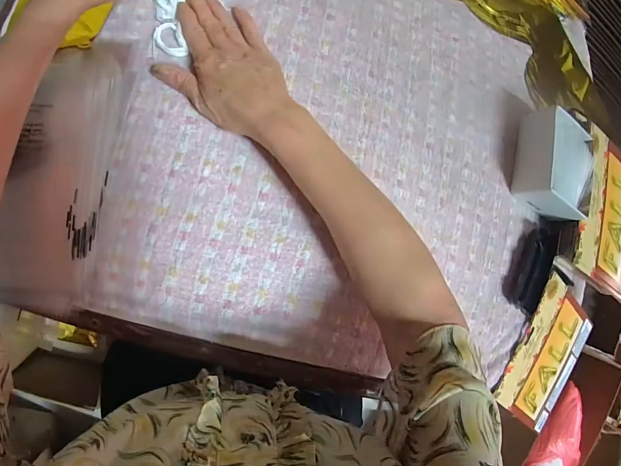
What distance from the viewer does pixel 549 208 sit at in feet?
1.489

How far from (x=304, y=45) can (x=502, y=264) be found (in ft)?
1.153

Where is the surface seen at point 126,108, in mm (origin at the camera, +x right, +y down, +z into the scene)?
(-174, -128, 332)

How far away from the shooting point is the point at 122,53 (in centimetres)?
33.1

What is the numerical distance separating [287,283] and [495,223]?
0.278m

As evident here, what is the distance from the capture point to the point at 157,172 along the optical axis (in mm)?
342

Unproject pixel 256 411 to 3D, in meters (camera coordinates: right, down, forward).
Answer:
(-0.040, 0.148, 0.291)

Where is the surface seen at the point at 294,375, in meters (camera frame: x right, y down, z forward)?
(-0.012, 0.144, 0.371)

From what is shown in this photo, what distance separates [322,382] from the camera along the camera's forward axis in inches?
15.00

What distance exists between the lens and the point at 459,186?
434 mm

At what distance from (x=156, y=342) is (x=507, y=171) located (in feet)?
1.533

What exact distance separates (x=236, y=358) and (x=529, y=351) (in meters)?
0.405

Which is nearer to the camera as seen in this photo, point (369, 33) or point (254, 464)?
point (254, 464)

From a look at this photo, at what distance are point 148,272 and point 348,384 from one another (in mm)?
240

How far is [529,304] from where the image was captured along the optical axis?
0.445m

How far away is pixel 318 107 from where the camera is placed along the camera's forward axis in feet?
1.275

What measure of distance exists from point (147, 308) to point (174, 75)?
229 millimetres

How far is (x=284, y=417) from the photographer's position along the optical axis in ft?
0.944

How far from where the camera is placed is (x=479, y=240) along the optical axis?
439 millimetres
